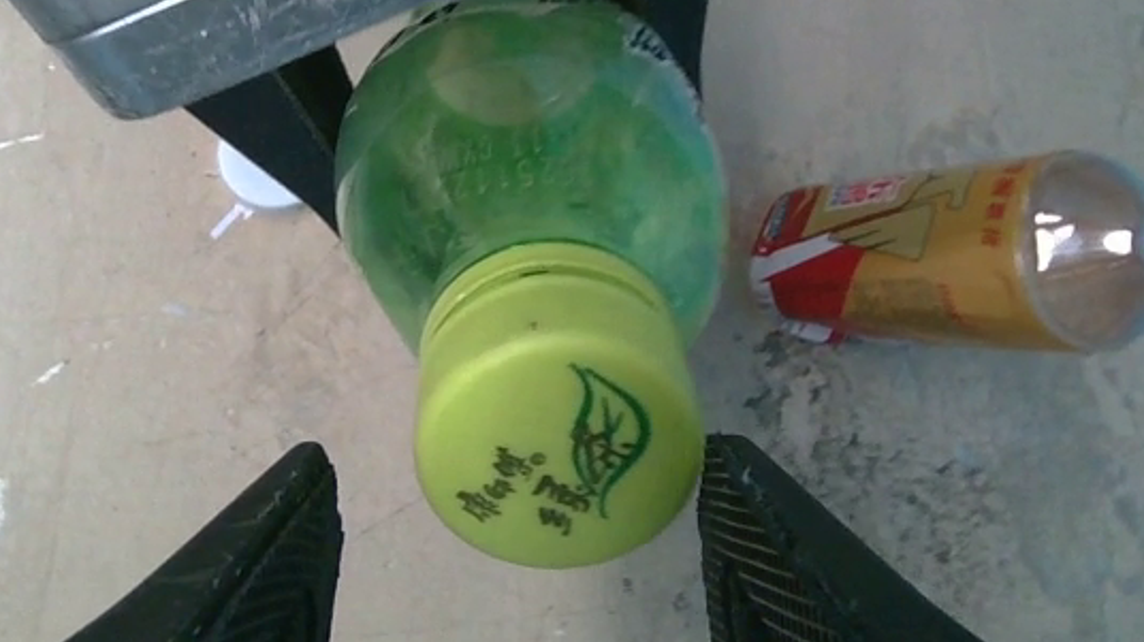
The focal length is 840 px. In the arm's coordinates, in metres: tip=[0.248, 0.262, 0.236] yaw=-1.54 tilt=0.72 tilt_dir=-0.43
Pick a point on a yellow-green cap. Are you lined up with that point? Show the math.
Yellow-green cap: at (558, 404)
Going straight down, the gripper lands at: (521, 482)
Error right in the picture ≈ -0.004 m
Error up in the picture ≈ 0.011 m
Picture right, in the arm's axes = (cos(yaw), sin(yaw)) = (cos(-1.54), sin(-1.54)) = (0.031, -1.000)
Picture up, in the arm's axes = (-sin(yaw), cos(yaw)) = (1.000, 0.031)
Move = error right · picture right + error up · picture up = -0.004 · (0.031, -1.000) + 0.011 · (1.000, 0.031) = (0.011, 0.004) m
Target = tip + move = (0.248, 0.262) + (0.011, 0.004) = (0.259, 0.266) m
Distance to move = √(0.011² + 0.004²) = 0.012 m
Lined up (within 0.02 m)? 0.012 < 0.02, so yes
